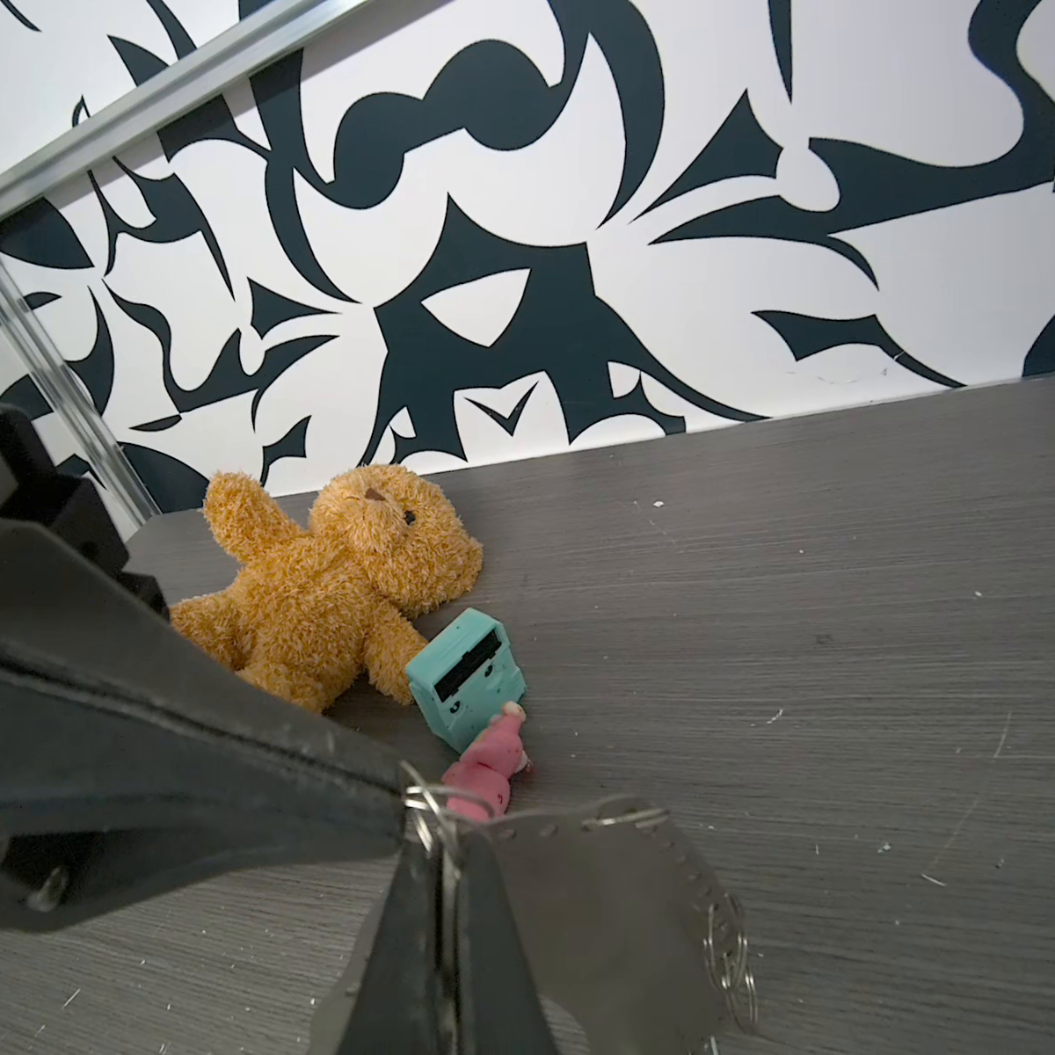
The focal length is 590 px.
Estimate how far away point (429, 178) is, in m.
0.555
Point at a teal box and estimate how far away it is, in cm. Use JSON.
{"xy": [468, 679], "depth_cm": 35.4}
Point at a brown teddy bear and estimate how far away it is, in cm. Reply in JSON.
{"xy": [321, 599], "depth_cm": 42.3}
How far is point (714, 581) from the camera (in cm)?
40.9
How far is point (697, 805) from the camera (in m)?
0.297
